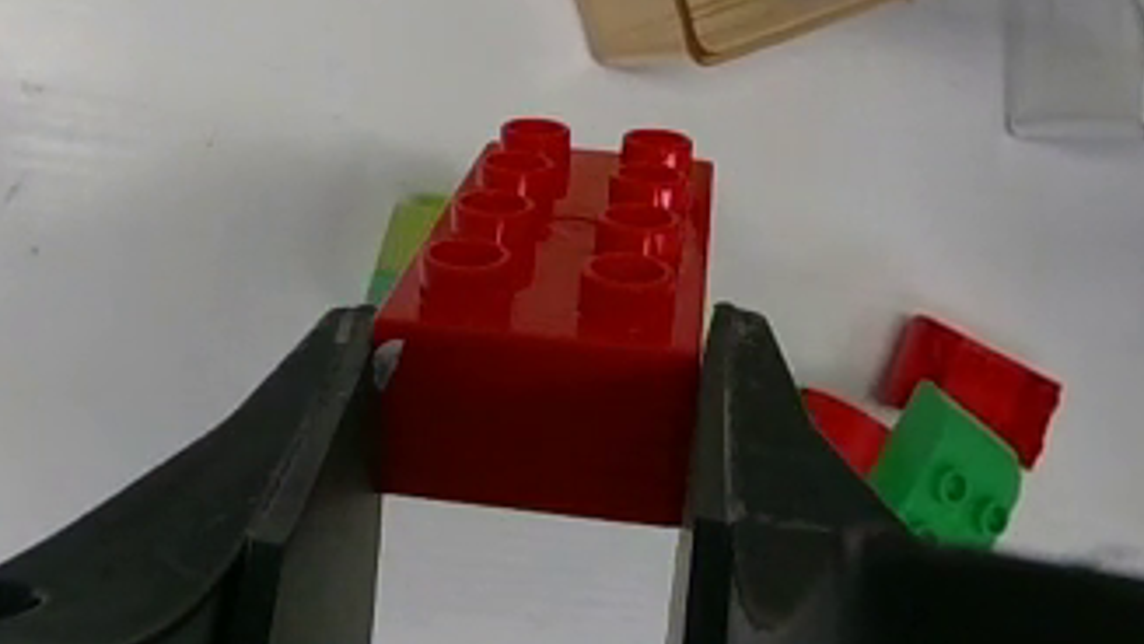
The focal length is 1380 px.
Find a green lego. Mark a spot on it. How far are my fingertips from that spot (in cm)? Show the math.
Where the fingertips would meet: pixel (486, 352), depth: about 14.9 cm
Green lego: pixel (949, 474), depth: about 34.4 cm
Ahead = object depth - fingertip depth = 34.4 - 14.9 = 19.5 cm
Right of the fingertips: about 10.8 cm
Down from the fingertips: about 5.3 cm
Total distance = sqrt(ahead^2 + right^2 + down^2) = sqrt(19.5^2 + 10.8^2 + 5.3^2) = 22.9 cm
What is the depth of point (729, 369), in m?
0.121
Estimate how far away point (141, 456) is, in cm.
36.1
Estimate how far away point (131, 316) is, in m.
0.359
